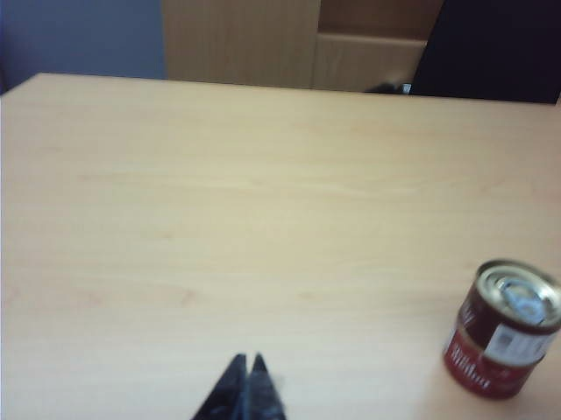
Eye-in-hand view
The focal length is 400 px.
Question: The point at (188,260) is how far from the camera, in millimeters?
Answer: 355 mm

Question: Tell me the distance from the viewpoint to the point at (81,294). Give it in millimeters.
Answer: 312 mm

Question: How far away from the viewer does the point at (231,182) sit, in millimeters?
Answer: 487 mm

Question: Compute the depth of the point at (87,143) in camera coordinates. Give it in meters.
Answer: 0.554 m

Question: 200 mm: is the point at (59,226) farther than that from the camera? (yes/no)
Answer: yes

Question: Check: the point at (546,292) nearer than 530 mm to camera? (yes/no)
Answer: yes

